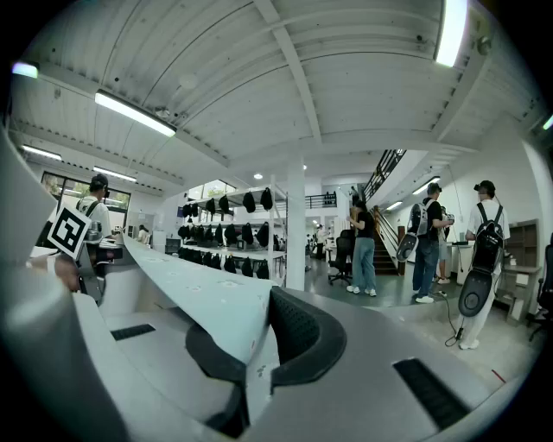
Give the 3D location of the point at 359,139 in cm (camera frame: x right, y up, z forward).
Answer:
(126.9, 124.3, 156.0)

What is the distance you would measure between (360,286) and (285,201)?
1935 millimetres

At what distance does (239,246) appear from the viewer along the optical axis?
1.99 metres

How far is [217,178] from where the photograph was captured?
2893 millimetres

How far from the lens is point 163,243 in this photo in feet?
12.78

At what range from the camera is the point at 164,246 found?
3.91 metres

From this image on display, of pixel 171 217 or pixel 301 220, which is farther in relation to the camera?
pixel 171 217

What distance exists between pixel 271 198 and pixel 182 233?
1787 mm

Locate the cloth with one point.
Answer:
(203, 297)

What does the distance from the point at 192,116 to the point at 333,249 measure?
3485mm

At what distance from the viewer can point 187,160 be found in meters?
2.43

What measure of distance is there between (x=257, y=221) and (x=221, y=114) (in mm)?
1581

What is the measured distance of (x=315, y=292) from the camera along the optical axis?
2.08 meters

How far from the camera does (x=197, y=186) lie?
321.4 cm

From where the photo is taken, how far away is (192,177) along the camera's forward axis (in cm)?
321.6

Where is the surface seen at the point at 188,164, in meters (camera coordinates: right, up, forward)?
(-1.992, 1.354, 2.584)

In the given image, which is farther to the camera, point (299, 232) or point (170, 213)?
point (170, 213)

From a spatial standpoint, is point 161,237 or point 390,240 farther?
point 161,237
